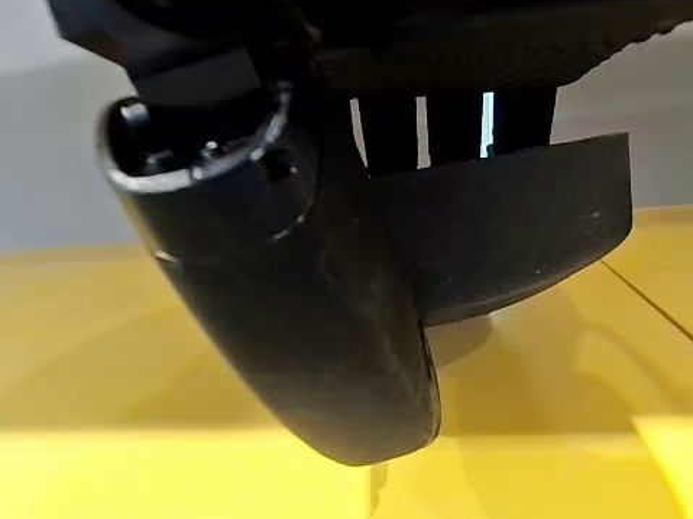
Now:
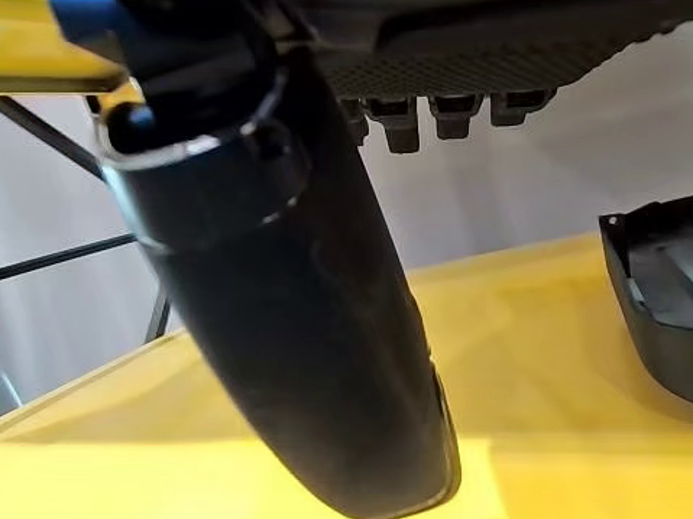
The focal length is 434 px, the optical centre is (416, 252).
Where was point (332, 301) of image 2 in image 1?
on the gripper
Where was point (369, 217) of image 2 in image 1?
on the gripper
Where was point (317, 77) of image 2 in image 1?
on the gripper
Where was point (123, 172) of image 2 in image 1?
on the gripper
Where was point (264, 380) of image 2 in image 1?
on the gripper
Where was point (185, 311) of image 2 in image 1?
on the gripper
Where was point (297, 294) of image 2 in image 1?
on the gripper
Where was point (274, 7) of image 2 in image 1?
on the gripper
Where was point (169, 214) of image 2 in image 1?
on the gripper
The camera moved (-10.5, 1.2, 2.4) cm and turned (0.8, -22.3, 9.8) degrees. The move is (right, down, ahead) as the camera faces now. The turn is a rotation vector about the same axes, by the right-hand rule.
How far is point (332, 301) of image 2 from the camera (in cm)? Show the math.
Same point in image 1: it moves with the camera, so can't triangulate
Depth by eye: about 6.5 cm
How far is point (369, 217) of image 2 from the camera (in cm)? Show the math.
Same point in image 1: it moves with the camera, so can't triangulate
Depth by eye: about 6.9 cm
